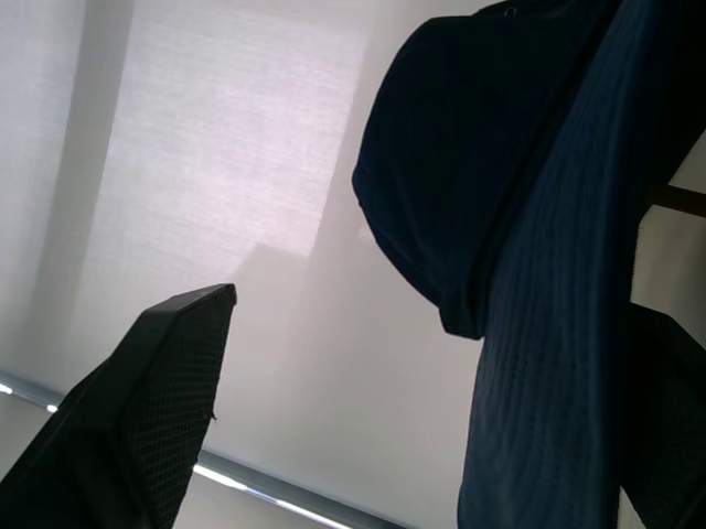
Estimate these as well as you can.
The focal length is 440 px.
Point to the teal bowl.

There isn't a teal bowl in this view.

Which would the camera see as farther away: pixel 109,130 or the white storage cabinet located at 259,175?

I'd need a view that shows the white storage cabinet, and this one doesn't.

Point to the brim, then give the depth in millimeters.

552,332, 74 millimetres

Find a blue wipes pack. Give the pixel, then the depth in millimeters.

There isn't a blue wipes pack in this view.

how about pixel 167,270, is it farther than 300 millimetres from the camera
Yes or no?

Yes

